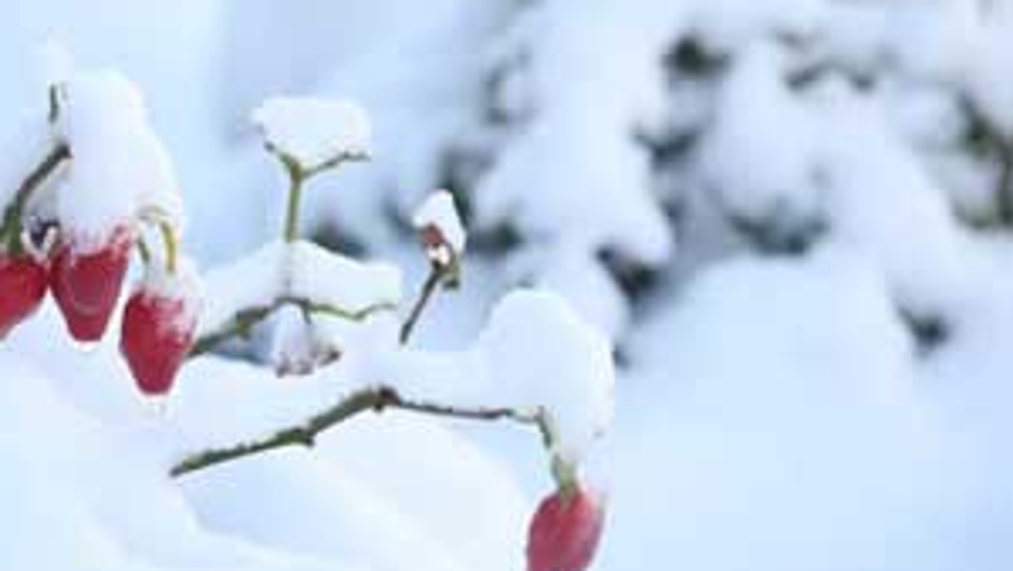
depth at the snow cap on branch at (109, 160) (metres): 0.688
